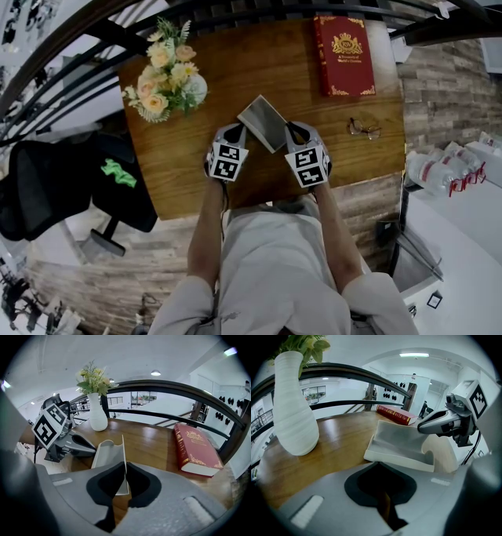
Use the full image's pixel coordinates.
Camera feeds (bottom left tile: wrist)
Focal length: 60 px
For this image, determine the depth of the surface at (172,408). (in inches)
54.6
Looking at this photo, what's the depth of the surface at (109,420)? (in inches)
17.8
Work out whether the surface at (161,457) or the surface at (117,447) is the more distant one.
surface at (117,447)
Measure the straight-line distance from the surface at (81,447) to the surface at (117,447). (in inches)
4.9
Which is further off, the surface at (94,420) or the surface at (74,460)?
surface at (94,420)
